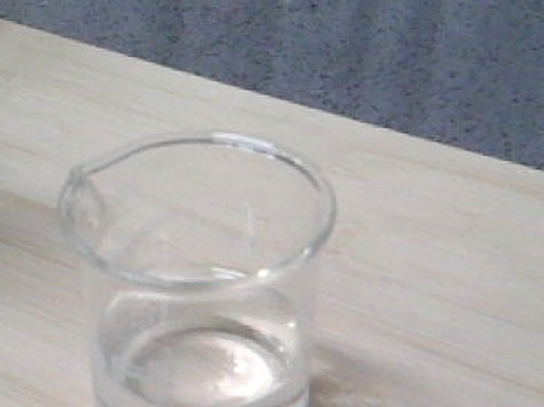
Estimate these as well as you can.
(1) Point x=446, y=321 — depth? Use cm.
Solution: 21.3 cm
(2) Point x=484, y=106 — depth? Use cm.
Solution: 35.1 cm
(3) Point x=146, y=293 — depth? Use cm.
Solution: 14.0 cm
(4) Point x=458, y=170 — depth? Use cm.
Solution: 27.4 cm
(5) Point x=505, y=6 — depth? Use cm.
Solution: 44.4 cm
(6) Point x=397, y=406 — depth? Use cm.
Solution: 18.8 cm
